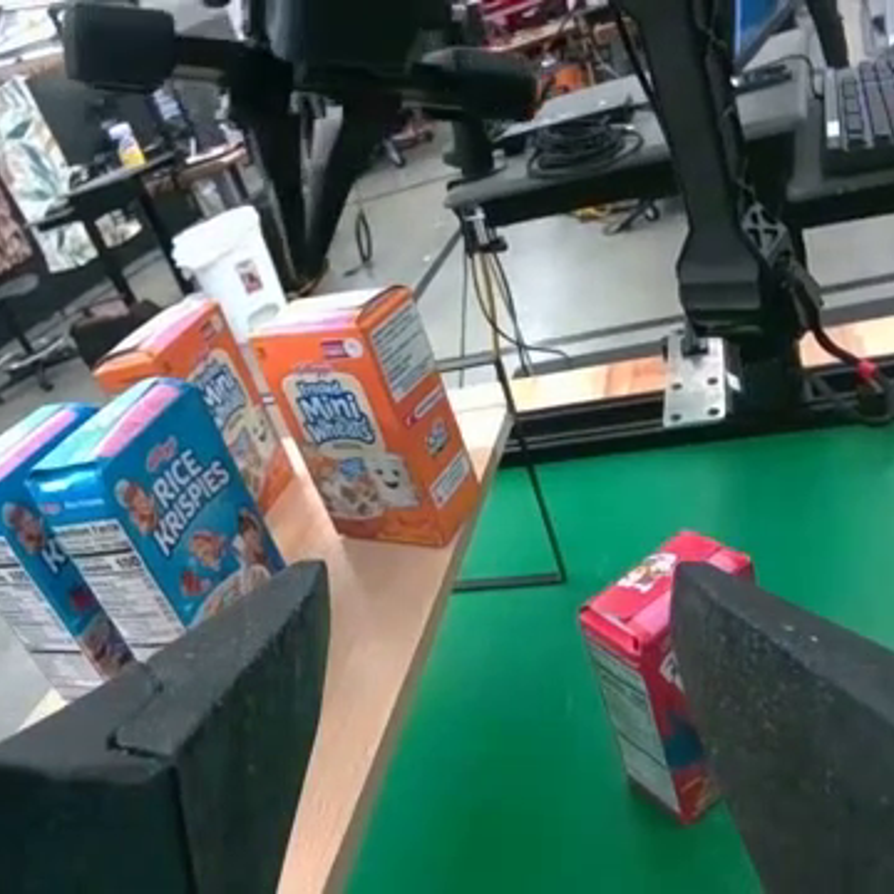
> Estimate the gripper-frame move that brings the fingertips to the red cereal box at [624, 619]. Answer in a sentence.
The gripper-frame move from the fingertips to the red cereal box at [624, 619] is 73 millimeters to the right, 130 millimeters down and 206 millimeters forward.
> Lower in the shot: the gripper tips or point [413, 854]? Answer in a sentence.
Point [413, 854] is lower in the shot.
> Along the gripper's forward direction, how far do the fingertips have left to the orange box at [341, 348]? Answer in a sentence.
The approach-axis offset between the TCP and the orange box at [341, 348] is 254 millimeters.
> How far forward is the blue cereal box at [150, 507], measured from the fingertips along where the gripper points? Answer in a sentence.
The approach-axis offset between the TCP and the blue cereal box at [150, 507] is 196 millimeters.
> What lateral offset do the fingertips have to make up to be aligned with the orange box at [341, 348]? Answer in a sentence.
Taken left-right from the claw, the orange box at [341, 348] is located 50 millimeters to the left.
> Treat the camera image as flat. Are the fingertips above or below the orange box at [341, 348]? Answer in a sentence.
The fingertips appear below the orange box at [341, 348] in the camera image.
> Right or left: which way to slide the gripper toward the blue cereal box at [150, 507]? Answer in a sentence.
Compared with the jaws, the blue cereal box at [150, 507] is off to the left.
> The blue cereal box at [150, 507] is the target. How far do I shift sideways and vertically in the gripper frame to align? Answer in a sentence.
To line the gripper up with the blue cereal box at [150, 507] in its own frame, it should move 122 millimeters to the left and 73 millimeters down.
